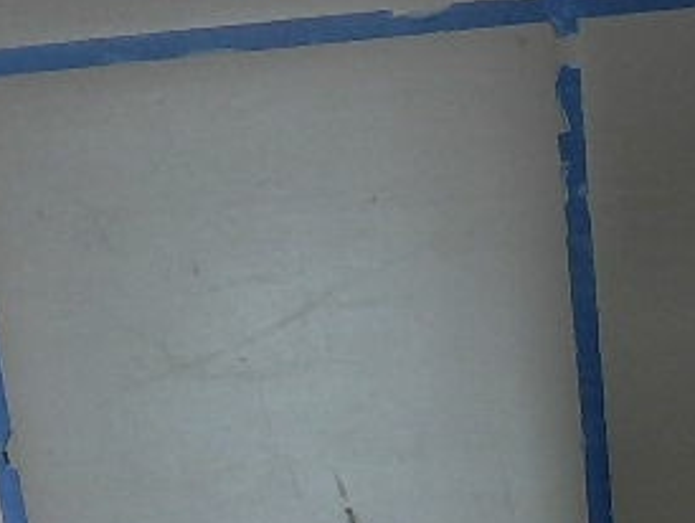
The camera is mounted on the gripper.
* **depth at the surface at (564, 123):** 45 cm
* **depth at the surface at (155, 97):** 47 cm
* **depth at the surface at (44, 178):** 48 cm
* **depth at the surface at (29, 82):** 47 cm
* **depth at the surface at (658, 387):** 46 cm
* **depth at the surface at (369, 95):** 46 cm
